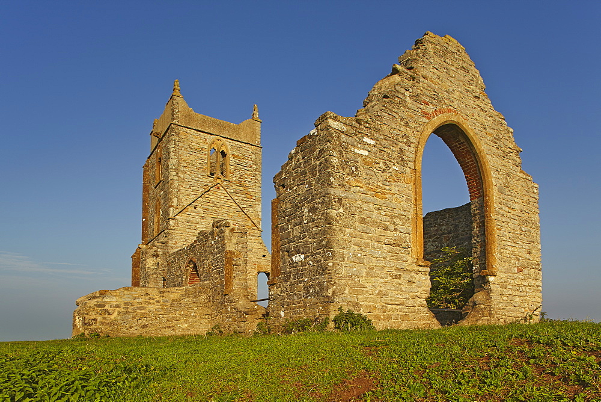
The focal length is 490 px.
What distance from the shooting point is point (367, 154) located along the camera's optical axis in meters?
9.85

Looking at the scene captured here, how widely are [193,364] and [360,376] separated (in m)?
2.37

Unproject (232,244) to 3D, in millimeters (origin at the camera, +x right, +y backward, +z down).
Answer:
(-1859, -13500, 1181)

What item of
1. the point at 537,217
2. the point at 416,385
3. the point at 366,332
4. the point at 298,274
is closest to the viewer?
the point at 416,385

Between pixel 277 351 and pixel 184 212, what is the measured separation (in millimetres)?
17534

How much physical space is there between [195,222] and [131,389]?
1824 centimetres

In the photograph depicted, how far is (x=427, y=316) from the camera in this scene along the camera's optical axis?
10.1m

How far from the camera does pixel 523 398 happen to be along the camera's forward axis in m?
4.60

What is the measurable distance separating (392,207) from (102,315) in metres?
7.56

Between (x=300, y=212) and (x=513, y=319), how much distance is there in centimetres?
610

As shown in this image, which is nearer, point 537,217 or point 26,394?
point 26,394

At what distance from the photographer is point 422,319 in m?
10.0

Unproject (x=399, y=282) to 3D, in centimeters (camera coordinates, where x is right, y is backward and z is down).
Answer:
(198, -978, 162)

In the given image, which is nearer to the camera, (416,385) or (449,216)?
(416,385)

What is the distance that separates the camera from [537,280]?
42.5ft

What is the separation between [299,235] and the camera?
9.65 meters

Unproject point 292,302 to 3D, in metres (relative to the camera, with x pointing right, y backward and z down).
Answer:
(-0.16, -9.60, 1.98)

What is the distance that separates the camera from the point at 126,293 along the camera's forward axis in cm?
1262

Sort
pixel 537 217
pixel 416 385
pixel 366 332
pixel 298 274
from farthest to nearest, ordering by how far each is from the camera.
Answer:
pixel 537 217, pixel 298 274, pixel 366 332, pixel 416 385

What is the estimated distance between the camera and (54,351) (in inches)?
269

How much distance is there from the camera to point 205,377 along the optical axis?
19.4 ft

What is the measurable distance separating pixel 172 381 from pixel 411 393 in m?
2.84

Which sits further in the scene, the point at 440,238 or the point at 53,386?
the point at 440,238
